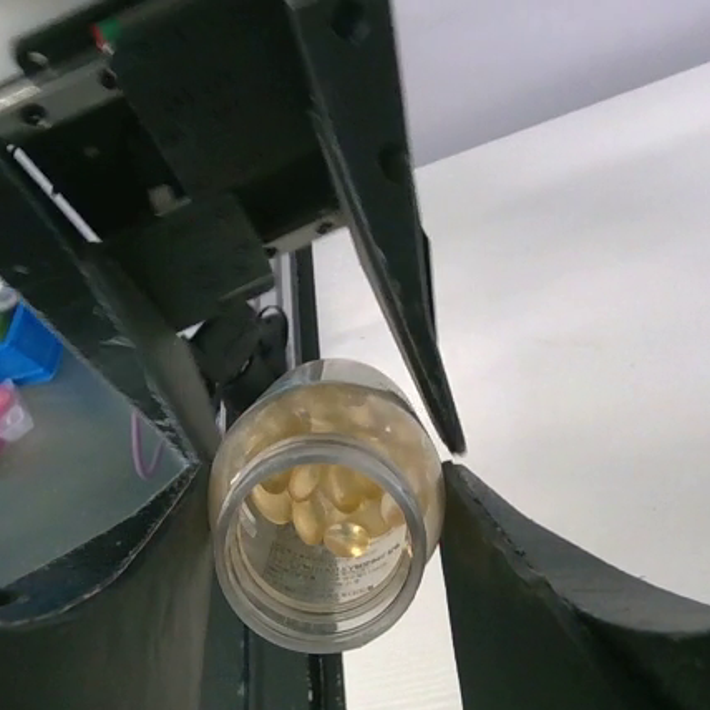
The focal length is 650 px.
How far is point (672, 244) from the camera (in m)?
0.610
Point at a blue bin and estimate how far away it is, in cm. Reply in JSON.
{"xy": [27, 355], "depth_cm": 82.7}
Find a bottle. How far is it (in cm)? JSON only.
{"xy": [325, 473], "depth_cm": 13.3}
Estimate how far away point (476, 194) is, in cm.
73.7
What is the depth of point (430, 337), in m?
0.174
